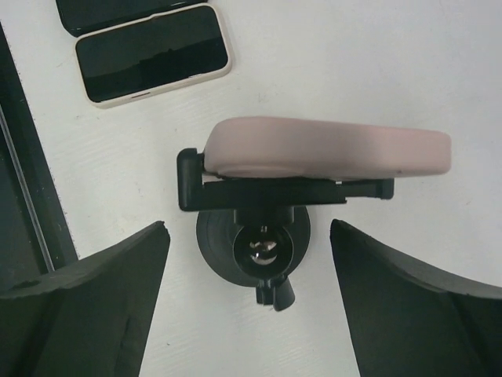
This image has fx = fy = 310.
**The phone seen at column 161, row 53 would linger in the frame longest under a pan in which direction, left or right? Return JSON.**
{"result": "left"}

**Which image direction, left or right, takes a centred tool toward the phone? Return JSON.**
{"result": "left"}

